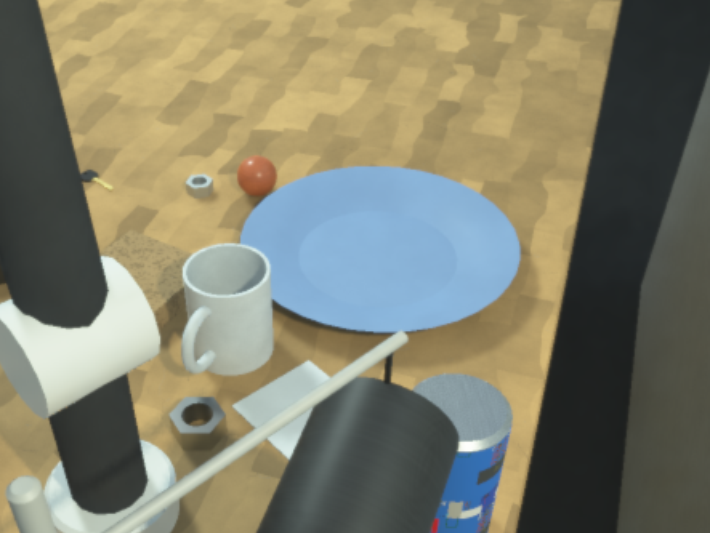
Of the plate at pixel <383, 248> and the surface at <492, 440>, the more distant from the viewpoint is the plate at pixel <383, 248>.
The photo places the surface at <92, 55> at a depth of 1220 mm.
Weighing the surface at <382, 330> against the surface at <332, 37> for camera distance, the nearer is the surface at <382, 330>.
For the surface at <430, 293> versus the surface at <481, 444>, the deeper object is the surface at <430, 293>.
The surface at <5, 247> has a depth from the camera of 449 mm.
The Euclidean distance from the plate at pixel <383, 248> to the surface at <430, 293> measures 79 mm.
